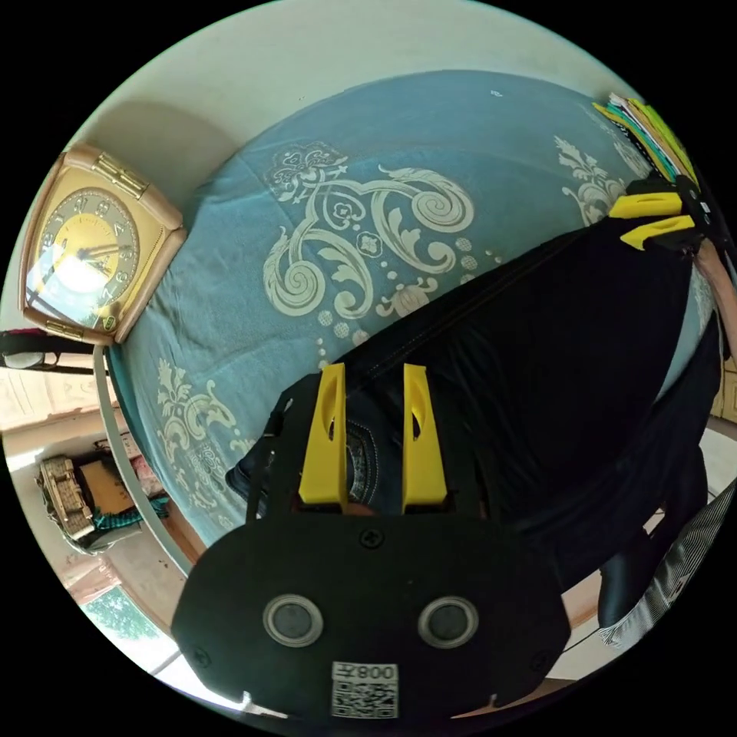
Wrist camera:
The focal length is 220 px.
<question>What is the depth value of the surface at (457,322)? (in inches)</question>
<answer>9.0</answer>
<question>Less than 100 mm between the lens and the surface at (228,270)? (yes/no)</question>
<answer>No</answer>
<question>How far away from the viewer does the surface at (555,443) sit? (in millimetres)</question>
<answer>217</answer>
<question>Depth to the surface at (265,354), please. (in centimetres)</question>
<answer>28.1</answer>
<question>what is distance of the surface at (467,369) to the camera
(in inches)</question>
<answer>9.1</answer>
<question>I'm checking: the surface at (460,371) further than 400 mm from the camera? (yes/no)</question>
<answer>No</answer>
